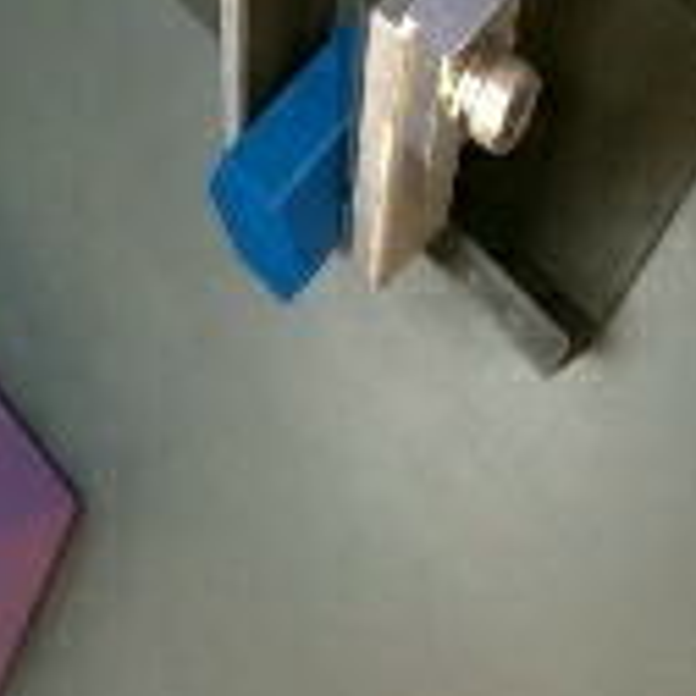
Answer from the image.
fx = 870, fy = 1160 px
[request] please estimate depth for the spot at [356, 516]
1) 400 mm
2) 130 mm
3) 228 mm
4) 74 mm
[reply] 3
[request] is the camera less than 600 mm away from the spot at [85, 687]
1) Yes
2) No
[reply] 1
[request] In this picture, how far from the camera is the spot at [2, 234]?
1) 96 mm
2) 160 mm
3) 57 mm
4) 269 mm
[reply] 4
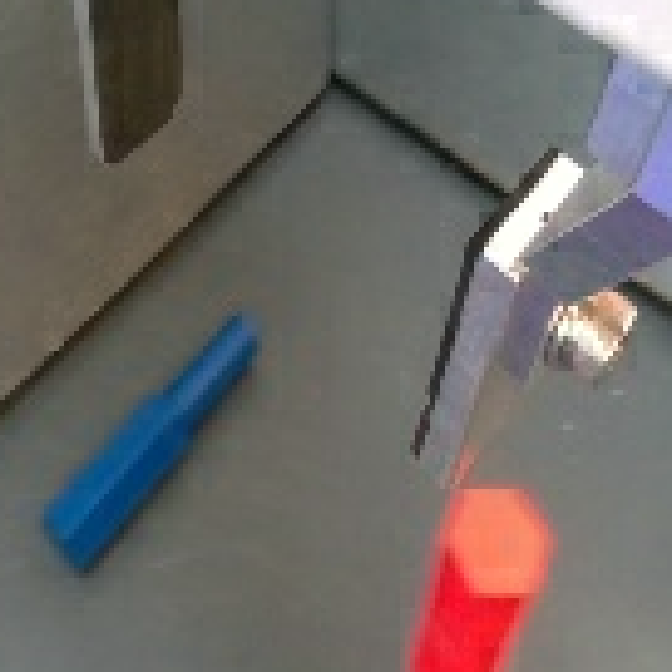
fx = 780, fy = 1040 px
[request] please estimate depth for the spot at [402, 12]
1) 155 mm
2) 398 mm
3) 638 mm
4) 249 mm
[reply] 2
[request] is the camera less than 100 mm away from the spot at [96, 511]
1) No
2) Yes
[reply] 1
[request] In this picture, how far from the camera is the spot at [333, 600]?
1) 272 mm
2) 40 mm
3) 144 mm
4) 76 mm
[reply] 1
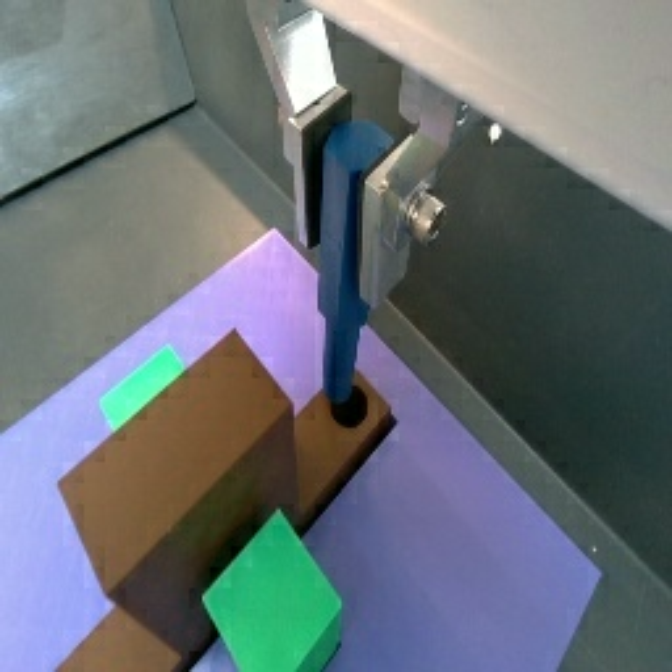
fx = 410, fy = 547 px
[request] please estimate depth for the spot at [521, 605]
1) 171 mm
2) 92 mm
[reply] 1
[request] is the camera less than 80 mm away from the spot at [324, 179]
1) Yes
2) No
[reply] 2
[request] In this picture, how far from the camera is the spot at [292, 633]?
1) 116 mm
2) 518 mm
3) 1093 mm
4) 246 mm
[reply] 1
